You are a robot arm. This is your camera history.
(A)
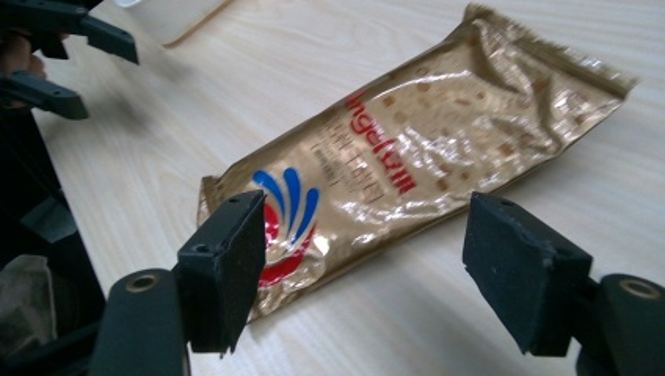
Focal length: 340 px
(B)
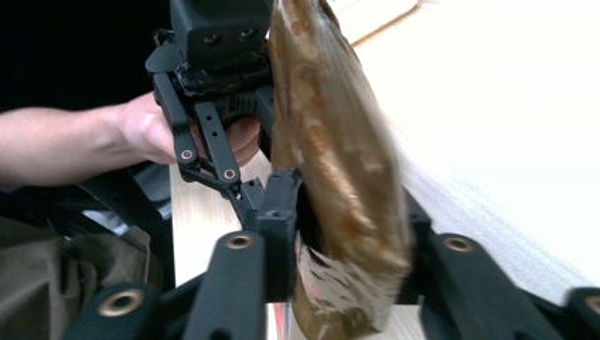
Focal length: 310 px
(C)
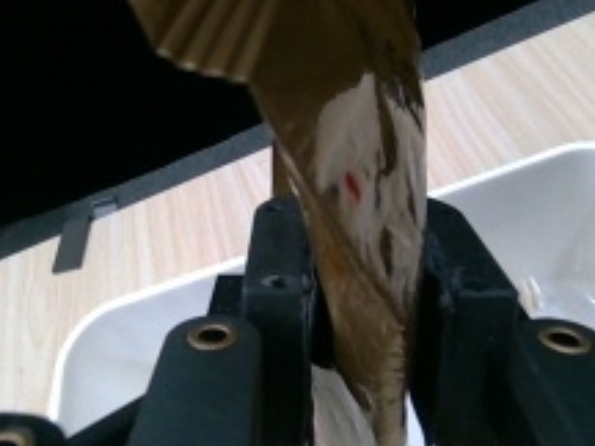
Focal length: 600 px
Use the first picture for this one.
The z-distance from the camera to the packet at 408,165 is 15.2 centimetres.
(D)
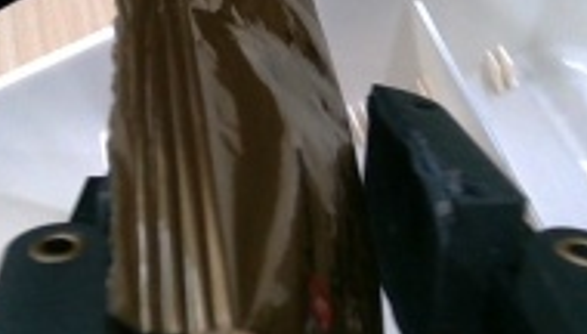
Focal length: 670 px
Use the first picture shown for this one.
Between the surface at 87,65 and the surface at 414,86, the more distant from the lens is the surface at 87,65.
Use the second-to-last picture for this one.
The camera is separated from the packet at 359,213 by 6.9 centimetres.
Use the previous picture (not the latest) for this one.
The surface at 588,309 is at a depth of 27.3 centimetres.
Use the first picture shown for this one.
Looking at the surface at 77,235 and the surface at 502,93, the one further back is the surface at 77,235.
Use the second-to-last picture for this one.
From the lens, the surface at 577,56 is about 37.6 centimetres away.
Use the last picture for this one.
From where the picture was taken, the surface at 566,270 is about 7.3 centimetres away.
